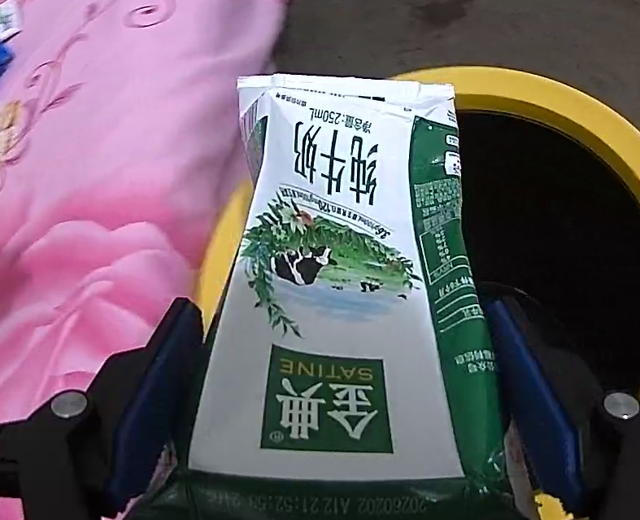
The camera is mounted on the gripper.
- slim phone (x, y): can't see any slim phone
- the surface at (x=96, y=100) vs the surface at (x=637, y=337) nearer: the surface at (x=637, y=337)
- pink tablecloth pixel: (x=101, y=215)
